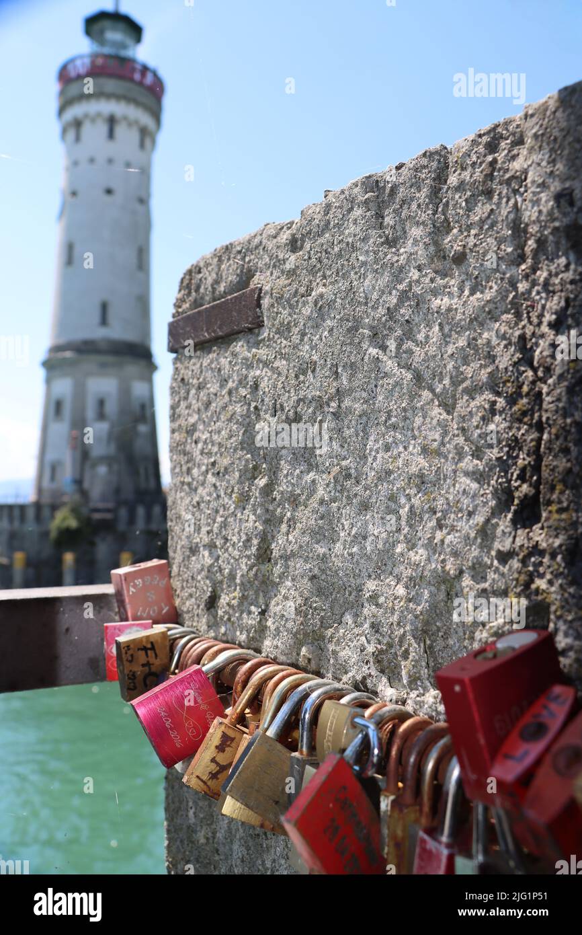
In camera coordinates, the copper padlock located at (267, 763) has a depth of 0.403 m.
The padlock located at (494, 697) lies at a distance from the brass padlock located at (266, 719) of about 0.125 m.
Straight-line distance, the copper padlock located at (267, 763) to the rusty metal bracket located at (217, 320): 0.245 m.
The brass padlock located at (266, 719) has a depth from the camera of 0.427 m.
